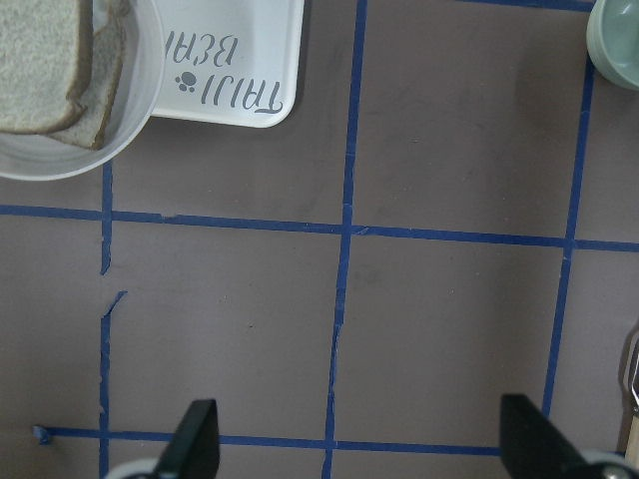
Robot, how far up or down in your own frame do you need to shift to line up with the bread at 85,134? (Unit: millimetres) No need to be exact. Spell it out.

Up one hundred sixteen millimetres

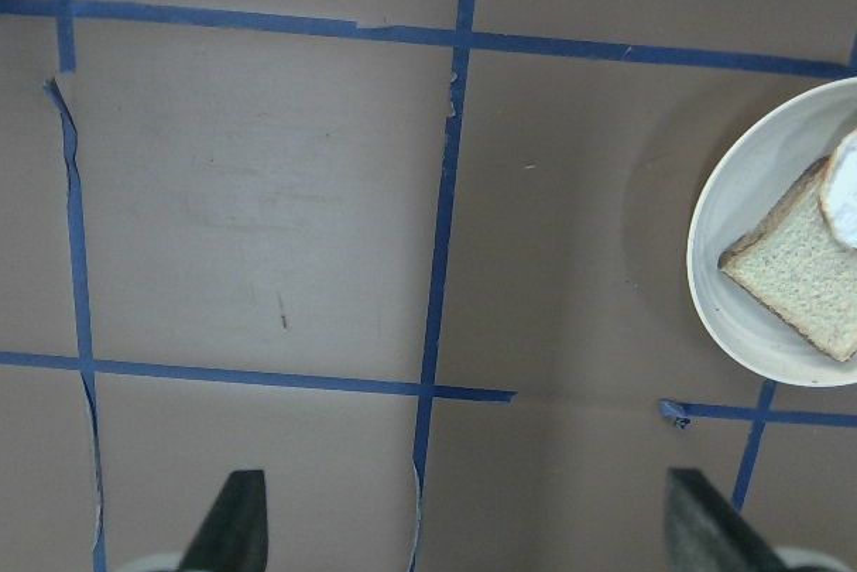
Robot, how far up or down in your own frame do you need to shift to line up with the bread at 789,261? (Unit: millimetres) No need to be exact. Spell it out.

Up twenty-two millimetres

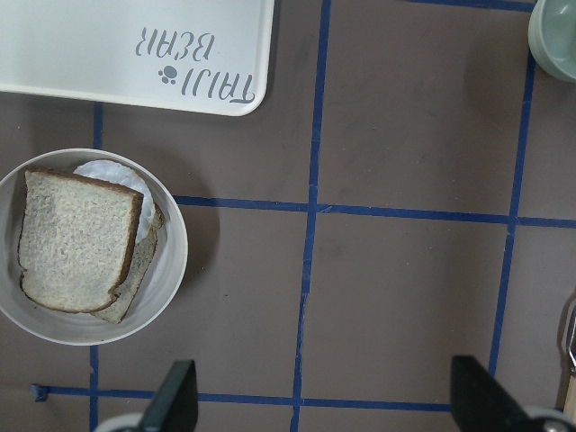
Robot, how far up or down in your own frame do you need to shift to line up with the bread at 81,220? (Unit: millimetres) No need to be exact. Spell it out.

Up twenty-four millimetres

